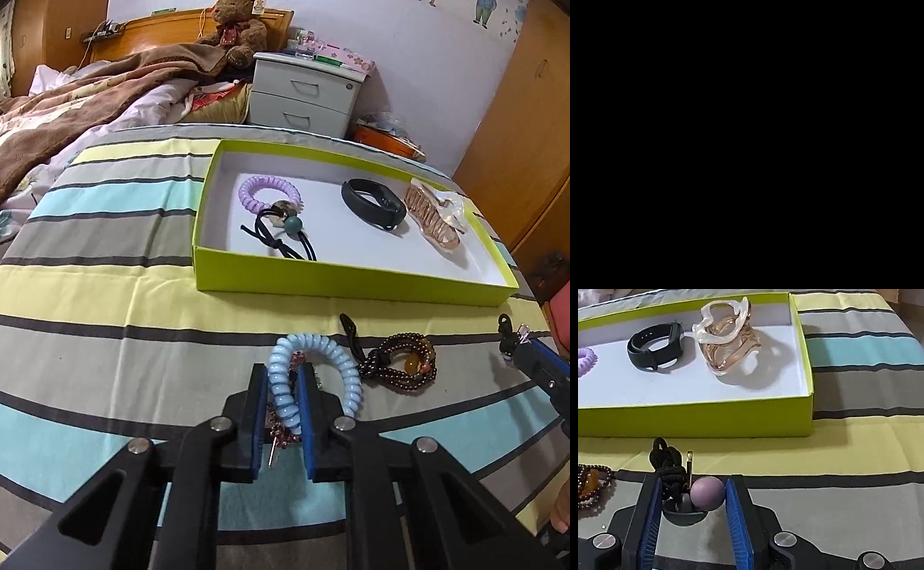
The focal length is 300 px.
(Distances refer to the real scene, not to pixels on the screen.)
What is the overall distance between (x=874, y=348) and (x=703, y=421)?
16.9 centimetres

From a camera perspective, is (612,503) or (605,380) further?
(605,380)

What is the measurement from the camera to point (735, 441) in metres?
0.19

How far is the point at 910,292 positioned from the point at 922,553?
1.42 metres

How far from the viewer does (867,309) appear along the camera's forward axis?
0.29 meters

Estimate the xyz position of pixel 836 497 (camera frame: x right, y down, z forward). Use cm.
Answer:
(4.8, 3.7, 15.5)

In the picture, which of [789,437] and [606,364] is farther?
[606,364]

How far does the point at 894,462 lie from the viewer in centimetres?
16.5

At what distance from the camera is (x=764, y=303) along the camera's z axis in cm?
26.8

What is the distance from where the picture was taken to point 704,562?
136mm

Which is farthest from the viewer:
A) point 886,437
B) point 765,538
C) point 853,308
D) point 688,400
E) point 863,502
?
point 853,308

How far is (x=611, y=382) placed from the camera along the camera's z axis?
0.792 feet

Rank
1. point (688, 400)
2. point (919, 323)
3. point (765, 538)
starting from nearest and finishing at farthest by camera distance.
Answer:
1. point (765, 538)
2. point (688, 400)
3. point (919, 323)

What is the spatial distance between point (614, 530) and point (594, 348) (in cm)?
28.0

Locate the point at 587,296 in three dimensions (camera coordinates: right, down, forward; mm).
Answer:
(-419, -355, 633)

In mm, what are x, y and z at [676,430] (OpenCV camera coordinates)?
(-47, 1, 184)

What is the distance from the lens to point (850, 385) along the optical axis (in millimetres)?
213

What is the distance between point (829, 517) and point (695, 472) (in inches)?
3.23

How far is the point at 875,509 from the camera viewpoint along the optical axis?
147mm

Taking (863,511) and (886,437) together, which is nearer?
(863,511)

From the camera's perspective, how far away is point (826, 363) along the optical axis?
9.18 inches

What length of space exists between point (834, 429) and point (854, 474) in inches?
1.39

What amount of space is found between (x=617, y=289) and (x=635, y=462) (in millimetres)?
804
